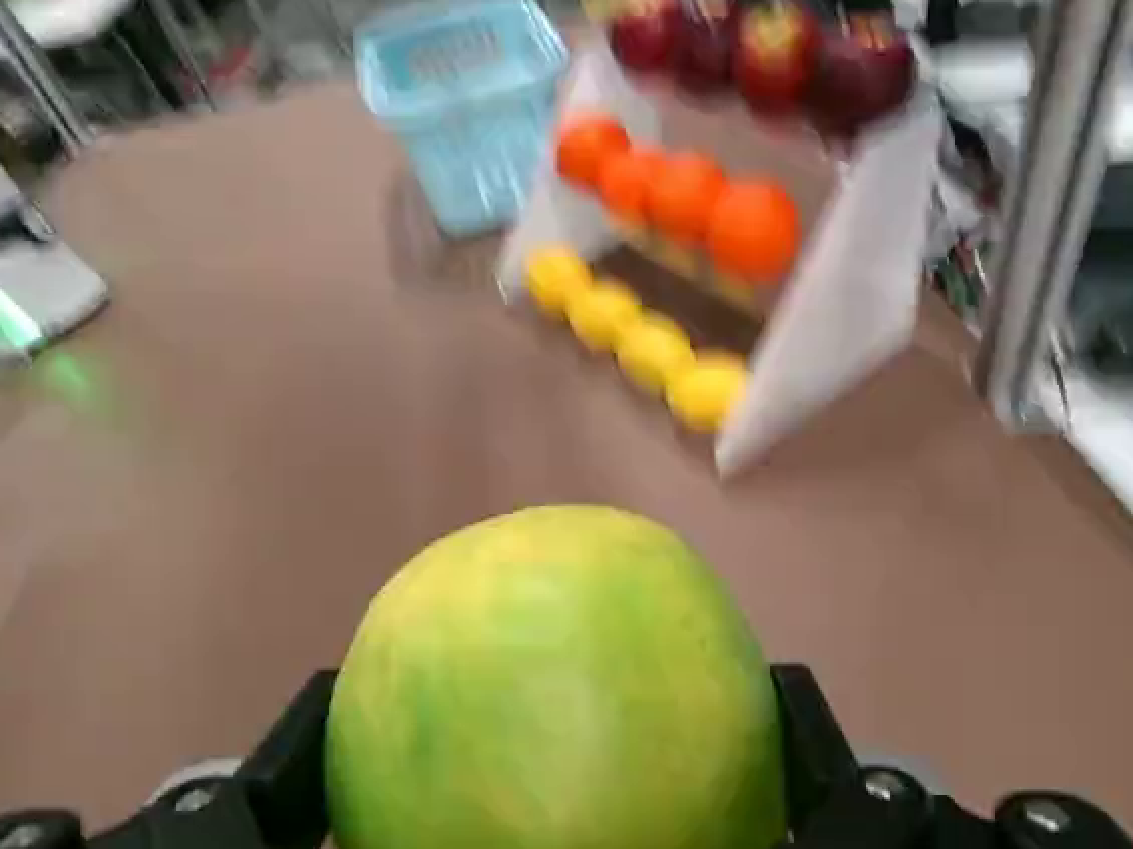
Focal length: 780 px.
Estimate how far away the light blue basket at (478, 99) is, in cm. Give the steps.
True size ≈ 20.8 cm
Edges: (404, 143), (563, 46)
Size in pixels = √((563 - 404)² + (143 - 46)²) = 186 px
Depth = focal length × true size / size in pixels = 780 × 20.8 / 186 = 87.2 cm
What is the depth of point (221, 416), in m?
0.778
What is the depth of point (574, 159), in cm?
76.4
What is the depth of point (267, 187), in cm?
117.0
